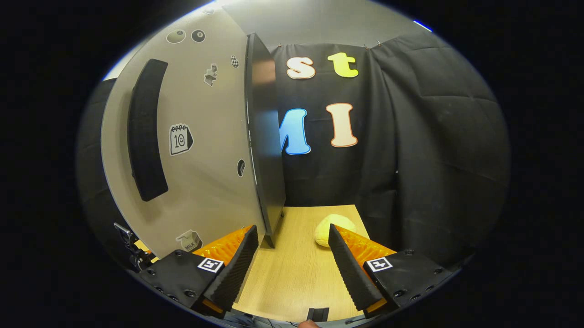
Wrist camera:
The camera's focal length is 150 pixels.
Looking at pixel column 334, row 122 and pixel column 173, row 217, what sits nearer the lens is pixel column 173, row 217.
Pixel column 185, row 133 appears at a camera distance of 15.5cm.
Pixel column 366, row 197 appears at a camera distance of 82.5cm.
The real-world distance between pixel column 366, row 197 and pixel column 335, row 206 is approximately 21.5cm.
